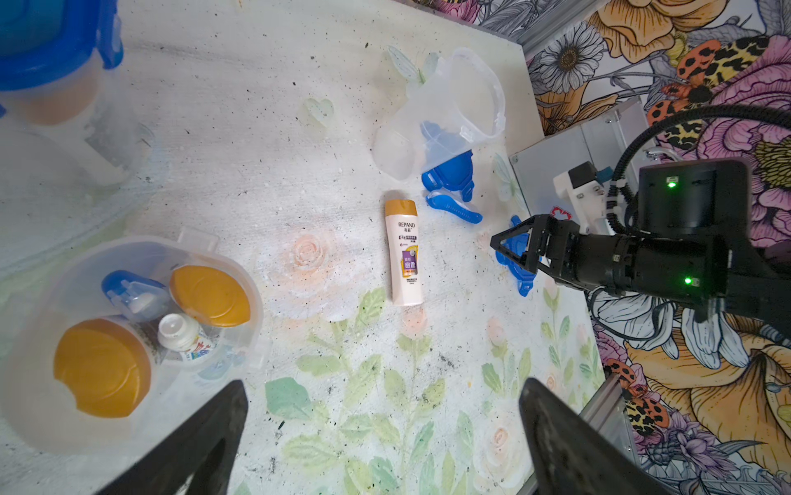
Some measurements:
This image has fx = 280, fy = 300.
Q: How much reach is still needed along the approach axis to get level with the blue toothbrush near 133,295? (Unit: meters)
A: Roughly 0.045 m ahead of the tips.
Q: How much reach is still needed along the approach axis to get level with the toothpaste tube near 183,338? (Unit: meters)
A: Roughly 0.048 m ahead of the tips.
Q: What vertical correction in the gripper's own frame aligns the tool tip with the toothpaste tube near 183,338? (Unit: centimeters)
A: It's 2.3 cm down in the gripper's frame.
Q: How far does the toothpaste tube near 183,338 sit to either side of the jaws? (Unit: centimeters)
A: Best guess: 10.8 cm left.
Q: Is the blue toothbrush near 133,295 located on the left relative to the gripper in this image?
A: yes
